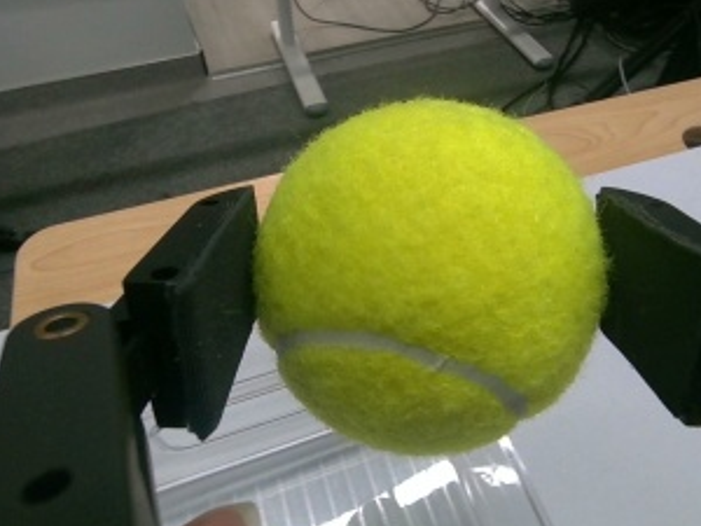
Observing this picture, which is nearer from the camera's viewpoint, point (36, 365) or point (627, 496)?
point (36, 365)

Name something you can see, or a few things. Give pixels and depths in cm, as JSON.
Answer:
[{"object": "tennis ball", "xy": [428, 272], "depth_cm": 6.5}]

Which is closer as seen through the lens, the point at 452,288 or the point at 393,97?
the point at 452,288

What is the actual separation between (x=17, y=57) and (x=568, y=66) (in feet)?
5.628

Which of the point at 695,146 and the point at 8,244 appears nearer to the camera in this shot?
the point at 695,146

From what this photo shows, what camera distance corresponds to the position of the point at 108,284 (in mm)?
345

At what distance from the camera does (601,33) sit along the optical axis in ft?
5.950

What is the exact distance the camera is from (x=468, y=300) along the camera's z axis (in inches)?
2.56

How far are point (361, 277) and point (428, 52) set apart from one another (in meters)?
1.858

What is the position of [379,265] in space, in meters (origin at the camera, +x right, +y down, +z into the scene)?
(0.004, 0.000, 0.067)

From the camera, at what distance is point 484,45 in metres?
1.775

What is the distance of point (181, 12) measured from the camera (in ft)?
5.249

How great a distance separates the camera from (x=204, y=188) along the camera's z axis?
1.350 m

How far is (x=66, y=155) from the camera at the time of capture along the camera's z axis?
4.745ft

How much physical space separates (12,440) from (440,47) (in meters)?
1.919

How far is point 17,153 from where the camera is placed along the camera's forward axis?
1.455 meters

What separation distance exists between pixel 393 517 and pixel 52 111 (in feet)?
5.602

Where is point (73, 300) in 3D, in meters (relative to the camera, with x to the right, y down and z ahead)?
(-0.176, 0.024, 0.340)
